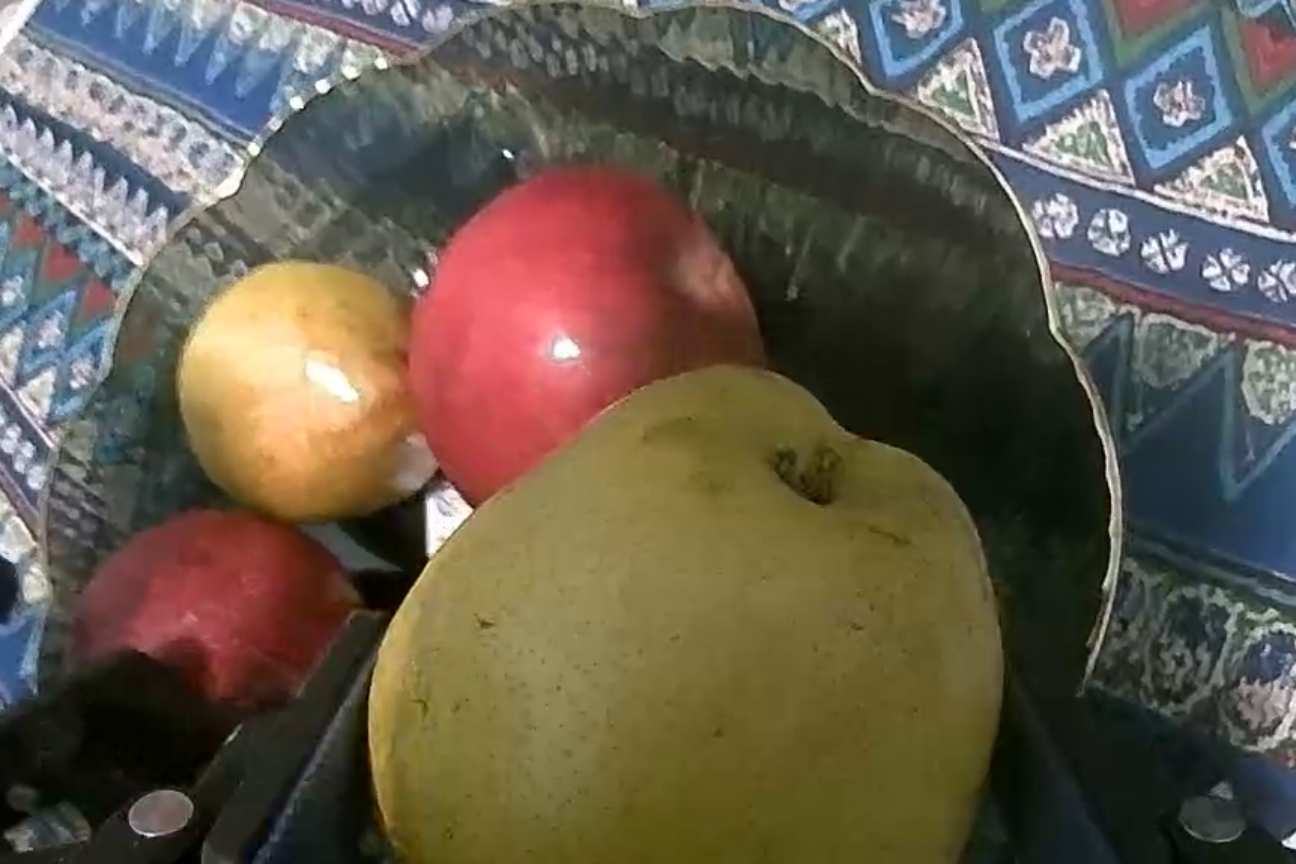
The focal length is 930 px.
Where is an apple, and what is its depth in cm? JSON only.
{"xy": [587, 287], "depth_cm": 15.4}
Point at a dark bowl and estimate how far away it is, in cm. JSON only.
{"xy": [887, 260], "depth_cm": 17.7}
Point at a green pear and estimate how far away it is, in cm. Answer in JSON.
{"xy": [687, 708], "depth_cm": 7.8}
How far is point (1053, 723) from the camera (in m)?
0.086
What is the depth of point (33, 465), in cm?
27.2
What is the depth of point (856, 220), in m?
0.180
